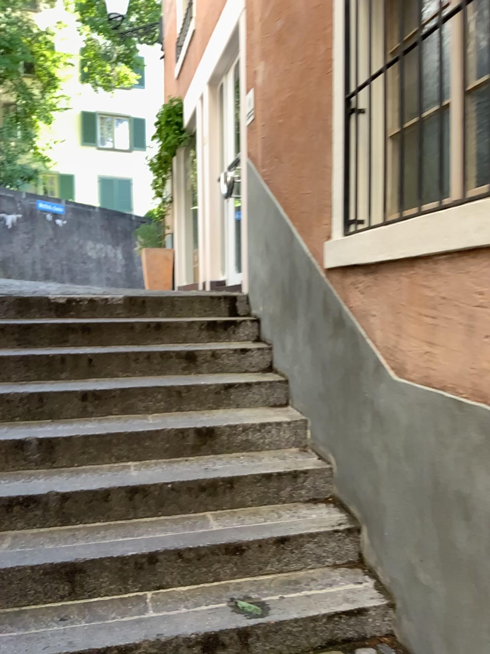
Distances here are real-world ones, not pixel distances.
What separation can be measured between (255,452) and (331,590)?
2.56 feet

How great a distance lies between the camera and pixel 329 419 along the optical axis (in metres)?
2.66

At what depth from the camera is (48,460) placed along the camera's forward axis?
255 centimetres

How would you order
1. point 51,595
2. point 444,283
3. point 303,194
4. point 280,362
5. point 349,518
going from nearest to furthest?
point 444,283, point 51,595, point 349,518, point 303,194, point 280,362

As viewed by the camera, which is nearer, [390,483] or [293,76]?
[390,483]

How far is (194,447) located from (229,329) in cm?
119

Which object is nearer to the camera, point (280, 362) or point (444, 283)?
point (444, 283)

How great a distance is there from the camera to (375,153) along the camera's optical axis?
2367 millimetres

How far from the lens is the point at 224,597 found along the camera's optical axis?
6.80 feet

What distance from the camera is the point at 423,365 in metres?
1.87

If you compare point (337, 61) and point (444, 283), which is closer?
point (444, 283)

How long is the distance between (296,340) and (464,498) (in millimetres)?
1547

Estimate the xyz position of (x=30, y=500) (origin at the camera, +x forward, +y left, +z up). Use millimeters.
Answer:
(2334, 916, -746)

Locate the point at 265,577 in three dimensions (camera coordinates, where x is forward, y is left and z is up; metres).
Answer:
(2.21, -0.08, -1.01)

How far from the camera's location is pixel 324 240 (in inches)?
102

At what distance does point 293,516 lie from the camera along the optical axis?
238 centimetres

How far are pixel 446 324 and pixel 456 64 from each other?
2.86 ft

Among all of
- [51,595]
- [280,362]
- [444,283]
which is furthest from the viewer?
[280,362]

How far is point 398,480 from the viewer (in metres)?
2.02

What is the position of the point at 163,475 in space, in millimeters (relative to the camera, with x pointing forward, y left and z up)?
(2482, 374, -678)

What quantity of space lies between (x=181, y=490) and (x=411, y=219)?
154 centimetres

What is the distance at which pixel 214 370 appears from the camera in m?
3.28

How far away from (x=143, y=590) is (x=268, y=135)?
2705 millimetres
